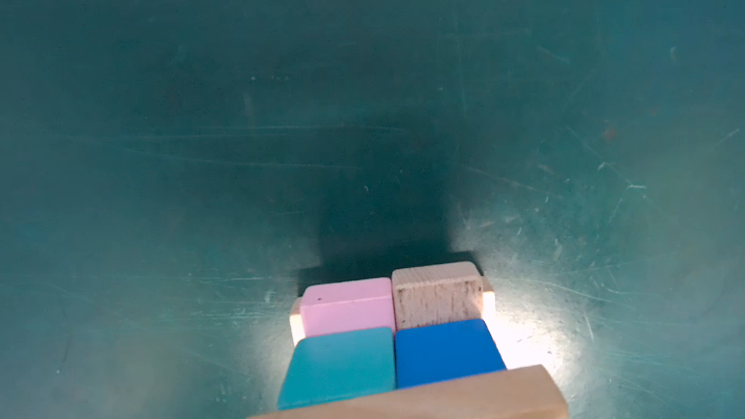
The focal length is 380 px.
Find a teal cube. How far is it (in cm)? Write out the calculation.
Position in the image: (342, 366)
Edge pixels: (286, 374), (394, 359)
Span in the image = √((394 − 286)² + (374 − 359)²) = 109 px
Actual span ≈ 3.0 cm
Depth = focal length × actual span ÷ span in the image = 380 × 3.0 ÷ 109 = 10.5 cm
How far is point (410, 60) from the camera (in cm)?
13.1
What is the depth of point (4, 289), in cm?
13.9
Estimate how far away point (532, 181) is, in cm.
14.7
